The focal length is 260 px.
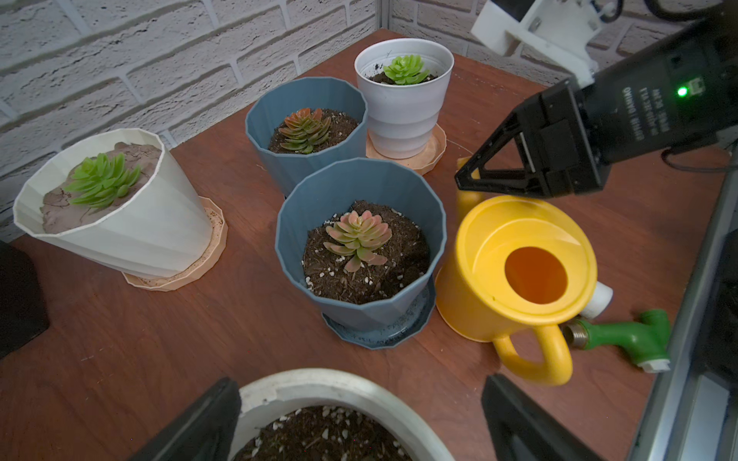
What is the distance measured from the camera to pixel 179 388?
26.7cm

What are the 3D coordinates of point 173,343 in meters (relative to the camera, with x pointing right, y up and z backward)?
(-0.213, -0.111, -0.290)

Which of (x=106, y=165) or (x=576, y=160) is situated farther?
(x=106, y=165)

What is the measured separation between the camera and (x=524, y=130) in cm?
19.7

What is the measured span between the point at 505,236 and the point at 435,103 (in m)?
0.205

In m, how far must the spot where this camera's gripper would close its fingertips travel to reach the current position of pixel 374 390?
0.043

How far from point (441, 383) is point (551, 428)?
0.686 feet

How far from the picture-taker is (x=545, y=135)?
0.610ft

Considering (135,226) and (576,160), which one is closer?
(576,160)

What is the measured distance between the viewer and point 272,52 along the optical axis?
53.9cm

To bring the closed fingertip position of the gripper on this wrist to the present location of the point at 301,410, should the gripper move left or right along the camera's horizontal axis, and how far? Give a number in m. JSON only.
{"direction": "left", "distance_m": 0.040}

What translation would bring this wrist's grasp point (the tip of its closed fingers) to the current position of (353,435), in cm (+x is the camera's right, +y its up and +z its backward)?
(-0.6, -6.6, -6.7)

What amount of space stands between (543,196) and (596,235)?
19.8 centimetres

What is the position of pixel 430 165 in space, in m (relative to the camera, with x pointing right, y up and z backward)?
(0.099, 0.099, -0.380)

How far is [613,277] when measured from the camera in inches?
11.70

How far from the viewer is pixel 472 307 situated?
0.201 metres

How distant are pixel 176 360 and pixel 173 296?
75mm

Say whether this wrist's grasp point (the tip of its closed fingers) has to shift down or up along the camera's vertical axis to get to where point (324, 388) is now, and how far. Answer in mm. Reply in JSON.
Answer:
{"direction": "down", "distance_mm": 22}

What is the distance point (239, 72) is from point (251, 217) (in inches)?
12.86

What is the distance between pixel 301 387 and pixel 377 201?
0.180m

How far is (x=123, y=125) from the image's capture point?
16.99 inches

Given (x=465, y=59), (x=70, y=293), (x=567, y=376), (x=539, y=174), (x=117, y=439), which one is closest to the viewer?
(x=567, y=376)

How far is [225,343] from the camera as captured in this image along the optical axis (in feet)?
0.940

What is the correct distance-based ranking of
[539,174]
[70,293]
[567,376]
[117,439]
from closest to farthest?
1. [567,376]
2. [539,174]
3. [117,439]
4. [70,293]

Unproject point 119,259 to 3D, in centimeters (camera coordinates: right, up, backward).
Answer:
(-24.3, -2.0, -25.8)

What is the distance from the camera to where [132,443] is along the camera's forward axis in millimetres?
245

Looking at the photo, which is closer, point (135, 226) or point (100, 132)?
point (135, 226)
